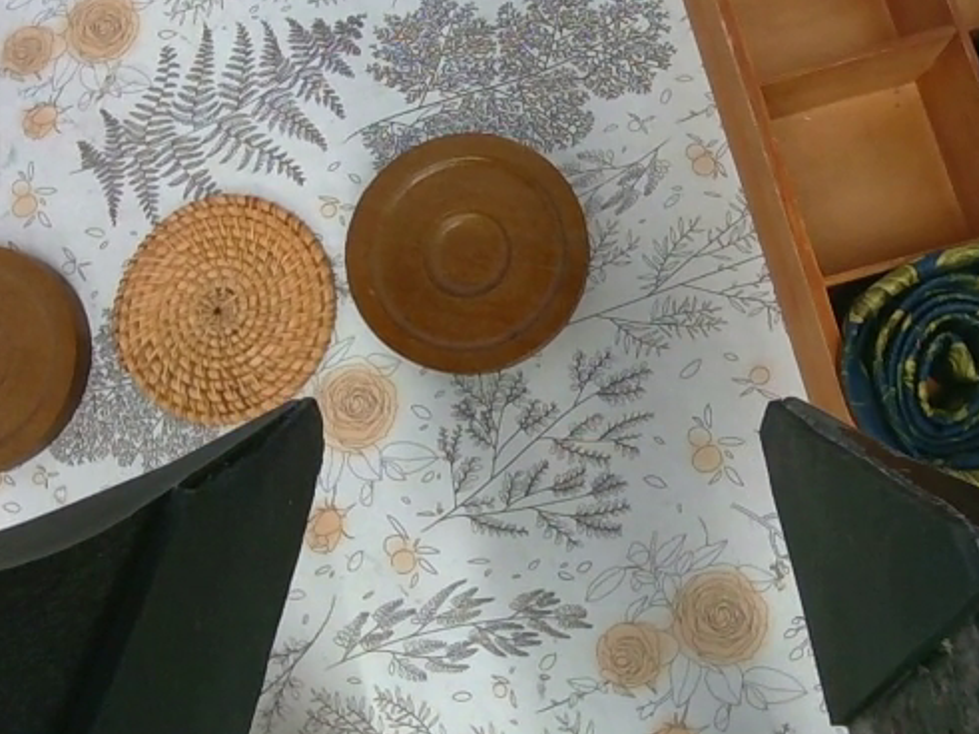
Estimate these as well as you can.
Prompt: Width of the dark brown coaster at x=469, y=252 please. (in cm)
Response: 10.8 centimetres

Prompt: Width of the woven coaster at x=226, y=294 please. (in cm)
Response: 10.5 centimetres

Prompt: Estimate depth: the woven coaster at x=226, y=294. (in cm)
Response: 35.9 centimetres

